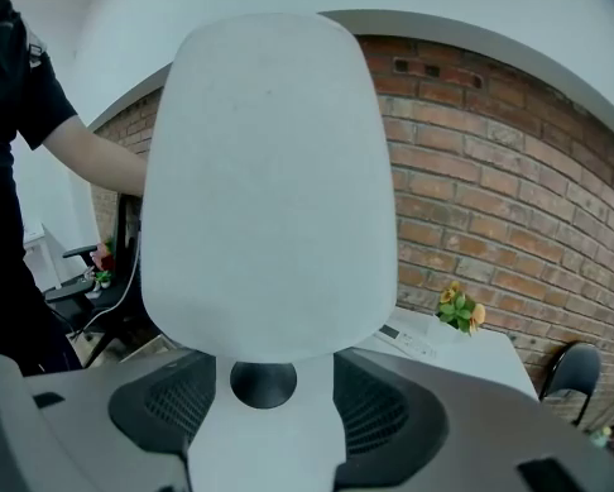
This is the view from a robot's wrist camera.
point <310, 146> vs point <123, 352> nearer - point <310, 146>
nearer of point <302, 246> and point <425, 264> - point <302, 246>
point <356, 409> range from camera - 7cm
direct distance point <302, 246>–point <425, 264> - 54cm
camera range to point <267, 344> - 6cm
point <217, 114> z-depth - 5cm
